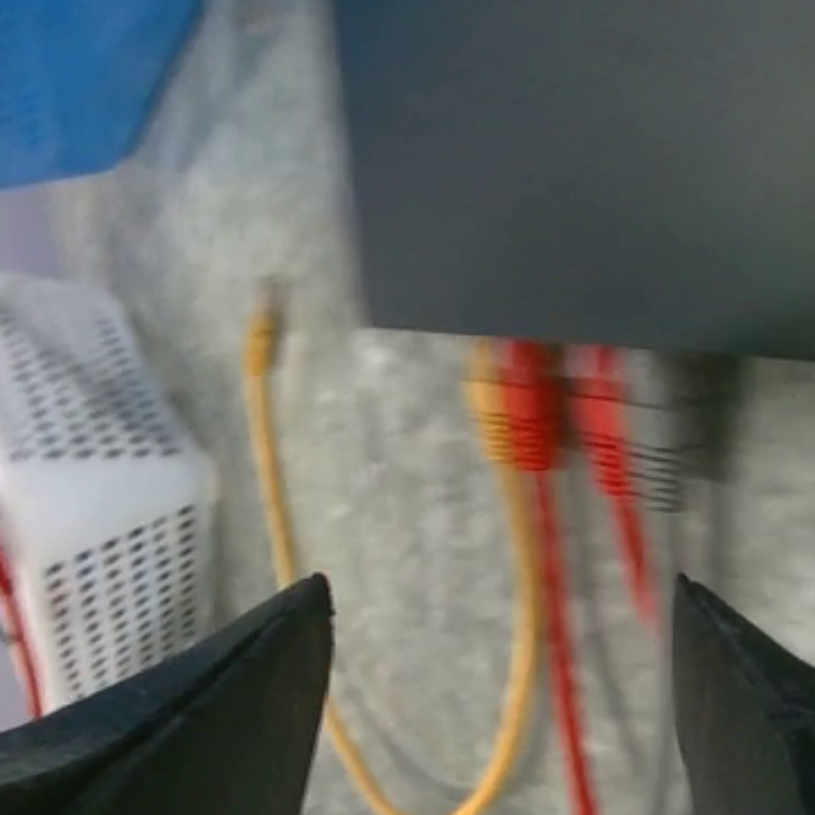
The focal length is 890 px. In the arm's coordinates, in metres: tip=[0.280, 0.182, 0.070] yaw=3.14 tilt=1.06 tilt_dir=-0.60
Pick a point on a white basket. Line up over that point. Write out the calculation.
White basket: at (97, 487)
Where the gripper would land: (732, 530)
Offset right in the image ≈ -0.333 m
Offset up in the image ≈ -0.078 m (measured in the arm's xy plane; from this camera angle, the point appears above the landing spot)
Image right, in the arm's axes = (cos(yaw), sin(yaw)) = (cos(3.14), sin(3.14)) = (-1.000, 0.002)
Image up, in the arm's axes = (-sin(yaw), cos(yaw)) = (-0.002, -1.000)
Move = offset right × image right + offset up × image up = -0.333 × (-1.000, 0.002) + (-0.078) × (-0.002, -1.000) = (0.333, 0.077) m
New position = tip + move = (0.280, 0.182) + (0.333, 0.077) = (0.613, 0.259) m
Distance to move = √(0.333² + 0.077²) = 0.342 m
Lined up to begin with (within 0.02 m)? 0.342 ≥ 0.02, so no
